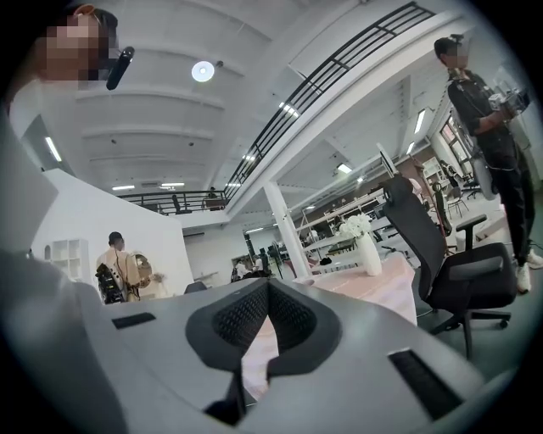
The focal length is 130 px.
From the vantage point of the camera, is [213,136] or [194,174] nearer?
[213,136]

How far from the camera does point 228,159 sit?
6.905 meters

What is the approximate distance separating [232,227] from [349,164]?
5327 millimetres

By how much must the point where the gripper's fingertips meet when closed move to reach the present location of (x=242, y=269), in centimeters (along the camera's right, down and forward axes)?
(-94.9, 181.2, 405.9)

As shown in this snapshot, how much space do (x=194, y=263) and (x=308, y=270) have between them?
4193mm

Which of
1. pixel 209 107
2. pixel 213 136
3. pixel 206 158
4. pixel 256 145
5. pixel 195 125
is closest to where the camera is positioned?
pixel 256 145

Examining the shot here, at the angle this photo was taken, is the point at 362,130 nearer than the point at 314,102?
No

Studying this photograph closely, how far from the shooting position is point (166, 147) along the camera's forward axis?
4371 mm

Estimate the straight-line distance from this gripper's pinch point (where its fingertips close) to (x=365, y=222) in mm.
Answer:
503

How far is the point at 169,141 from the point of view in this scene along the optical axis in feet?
13.748

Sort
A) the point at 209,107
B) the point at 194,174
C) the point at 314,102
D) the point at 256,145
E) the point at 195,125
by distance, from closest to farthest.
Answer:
the point at 314,102 < the point at 256,145 < the point at 209,107 < the point at 195,125 < the point at 194,174

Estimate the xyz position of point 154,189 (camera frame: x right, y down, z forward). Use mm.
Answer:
(-6633, -1524, 5845)

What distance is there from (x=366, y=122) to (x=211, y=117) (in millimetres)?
5281

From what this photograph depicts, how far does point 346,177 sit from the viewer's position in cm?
173.0

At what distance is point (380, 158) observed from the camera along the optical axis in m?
1.398

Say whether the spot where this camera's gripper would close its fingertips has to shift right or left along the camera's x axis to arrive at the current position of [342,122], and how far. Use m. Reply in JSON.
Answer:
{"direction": "right", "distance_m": 1.148}

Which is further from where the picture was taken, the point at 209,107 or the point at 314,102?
the point at 209,107

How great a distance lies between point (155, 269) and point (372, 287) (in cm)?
280.1

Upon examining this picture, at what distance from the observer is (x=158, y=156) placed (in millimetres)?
4501

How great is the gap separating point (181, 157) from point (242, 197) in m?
4.468

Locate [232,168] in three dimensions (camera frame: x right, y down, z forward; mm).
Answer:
(-2361, -3031, 7708)

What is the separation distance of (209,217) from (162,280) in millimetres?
2833

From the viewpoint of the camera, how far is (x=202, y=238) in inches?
191.60

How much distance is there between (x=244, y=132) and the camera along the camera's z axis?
5.524 metres

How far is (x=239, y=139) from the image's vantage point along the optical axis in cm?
582.8

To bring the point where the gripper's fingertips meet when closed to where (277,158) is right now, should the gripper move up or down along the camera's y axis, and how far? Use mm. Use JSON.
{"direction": "up", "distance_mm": 1235}

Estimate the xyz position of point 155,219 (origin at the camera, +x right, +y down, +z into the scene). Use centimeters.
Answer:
(-224.0, 6.4, 202.4)
